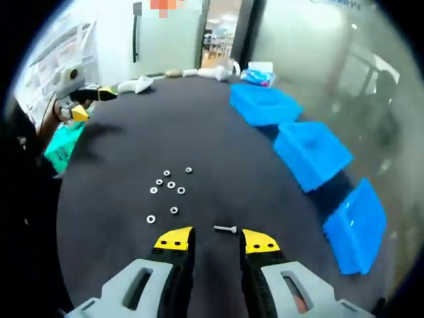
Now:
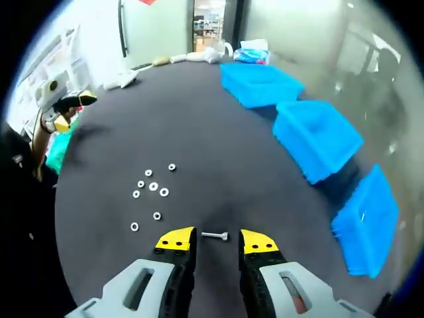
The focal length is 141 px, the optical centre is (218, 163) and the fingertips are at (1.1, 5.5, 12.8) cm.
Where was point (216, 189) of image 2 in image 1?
[226, 192]
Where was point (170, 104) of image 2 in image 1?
[184, 115]
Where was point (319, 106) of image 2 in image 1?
[315, 127]
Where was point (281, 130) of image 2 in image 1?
[281, 147]
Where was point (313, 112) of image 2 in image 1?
[310, 133]
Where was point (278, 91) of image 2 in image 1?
[280, 112]
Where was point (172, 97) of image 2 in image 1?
[186, 109]
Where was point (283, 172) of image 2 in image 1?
[281, 182]
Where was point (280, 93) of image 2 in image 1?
[282, 114]
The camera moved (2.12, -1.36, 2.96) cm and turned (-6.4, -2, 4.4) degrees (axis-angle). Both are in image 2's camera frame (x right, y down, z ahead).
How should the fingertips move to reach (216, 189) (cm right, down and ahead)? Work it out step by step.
Same point in image 1: (226, 192)
Lens distortion: small
Corrected for the turn = (226, 192) rotated by (6.4, 2, -4.4) degrees = (232, 175)
Parallax in x = 232 - 216 = 16 px
Pixels from centre = 232 - 218 = 14 px
Depth = (focal length * move right - pixels from centre * move ahead) / parallax = (141 * 2.12 - 14 * 2.96) / 16 = (298.92 - 41.44) / 16 = 257.48 / 16 = 16.1 cm
Right of the camera = (x - centre x) * depth / focal length = (216 - 218) * 16.1 / 141 = -0.2 cm
Down from the camera = (y - centre y) * depth / focal length = (189 - 163) * 16.1 / 141 = 3.0 cm
From the fingertips = (right, down, depth) - fingertips = (-0.2, 3.0, 16.1) - (1.1, 5.5, 12.8) = (-1.3, -2.5, 3.3) cm
Between the fingers? no
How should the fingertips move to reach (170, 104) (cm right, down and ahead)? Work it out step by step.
Same point in image 1: (184, 115)
Lens distortion: too large to triangulate
Depth: about 24.2 cm
Right of the camera: about -9.2 cm
Down from the camera: about -11.4 cm
From the fingertips = (right, down, depth) - fingertips = (-9.2, -11.4, 24.2) - (1.1, 5.5, 12.8) = (-10.3, -16.9, 11.4) cm
Between the fingers? no
